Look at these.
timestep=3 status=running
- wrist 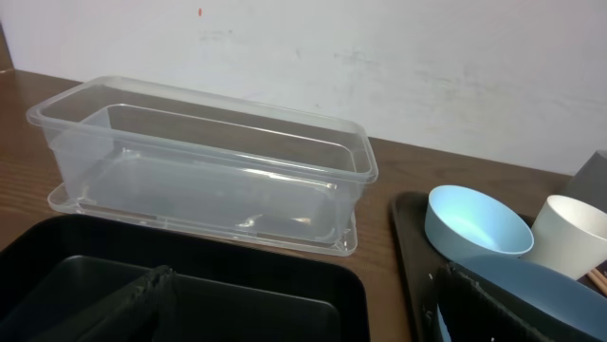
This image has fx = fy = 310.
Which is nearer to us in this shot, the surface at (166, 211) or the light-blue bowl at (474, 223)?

It looks like the surface at (166, 211) is nearer.

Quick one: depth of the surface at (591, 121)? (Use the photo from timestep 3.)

Around 60.1 cm.

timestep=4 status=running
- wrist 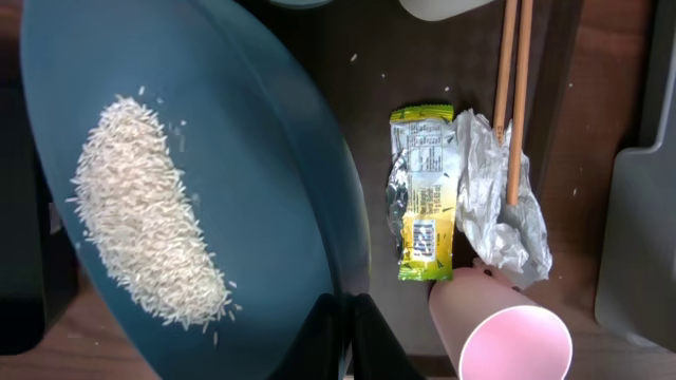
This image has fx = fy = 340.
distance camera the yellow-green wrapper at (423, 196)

It's roughly 25.7 cm from the lens.

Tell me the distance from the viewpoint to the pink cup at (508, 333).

23.8 cm or so.

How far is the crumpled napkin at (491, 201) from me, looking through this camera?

It's 23.5 cm away.

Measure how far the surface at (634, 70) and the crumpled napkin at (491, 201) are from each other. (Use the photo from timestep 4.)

Approximately 17.3 cm.

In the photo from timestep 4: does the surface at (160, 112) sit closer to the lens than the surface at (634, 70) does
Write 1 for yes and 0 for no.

1

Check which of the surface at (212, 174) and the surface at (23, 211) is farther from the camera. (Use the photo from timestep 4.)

That's the surface at (23, 211).

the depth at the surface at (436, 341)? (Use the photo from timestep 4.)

Roughly 30.4 cm from the viewpoint.

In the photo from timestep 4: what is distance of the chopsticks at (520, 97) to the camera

Roughly 26.0 cm.

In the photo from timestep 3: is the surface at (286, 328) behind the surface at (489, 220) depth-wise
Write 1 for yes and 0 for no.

0

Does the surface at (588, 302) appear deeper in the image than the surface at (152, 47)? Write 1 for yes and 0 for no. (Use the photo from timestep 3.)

0

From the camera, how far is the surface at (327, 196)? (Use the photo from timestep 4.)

It's about 8.4 cm away.

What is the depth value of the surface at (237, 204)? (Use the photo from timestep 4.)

The depth is 14.1 cm.

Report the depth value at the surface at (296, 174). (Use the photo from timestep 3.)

Close to 28.7 cm.

